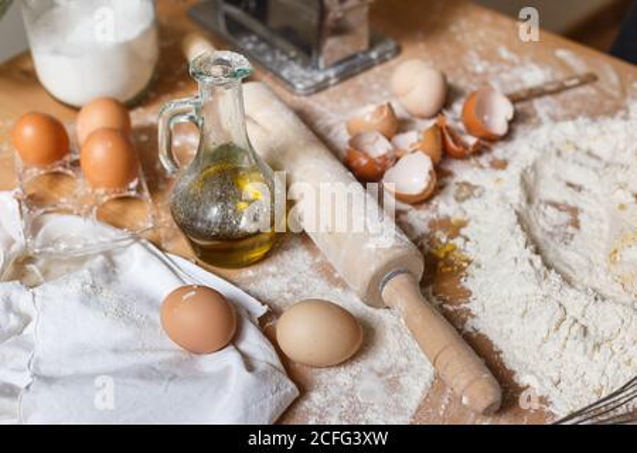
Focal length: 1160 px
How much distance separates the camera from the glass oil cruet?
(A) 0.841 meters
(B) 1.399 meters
A
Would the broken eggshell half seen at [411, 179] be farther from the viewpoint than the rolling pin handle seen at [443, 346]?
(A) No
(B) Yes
B
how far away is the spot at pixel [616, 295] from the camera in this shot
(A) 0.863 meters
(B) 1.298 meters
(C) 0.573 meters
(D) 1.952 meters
A
